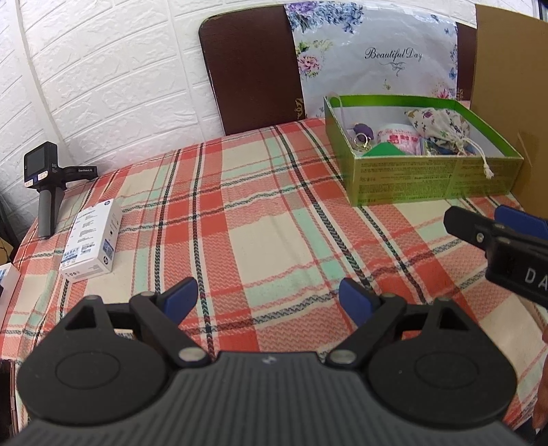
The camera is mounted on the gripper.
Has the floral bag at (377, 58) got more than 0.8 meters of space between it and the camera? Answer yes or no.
No

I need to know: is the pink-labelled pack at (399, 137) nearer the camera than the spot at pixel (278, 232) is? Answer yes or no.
No

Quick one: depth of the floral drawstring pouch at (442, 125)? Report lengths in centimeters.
27.2

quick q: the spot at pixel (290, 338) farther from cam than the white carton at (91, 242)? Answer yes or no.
No

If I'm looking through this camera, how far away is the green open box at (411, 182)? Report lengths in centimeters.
25.7

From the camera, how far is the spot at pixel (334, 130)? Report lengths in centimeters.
34.3

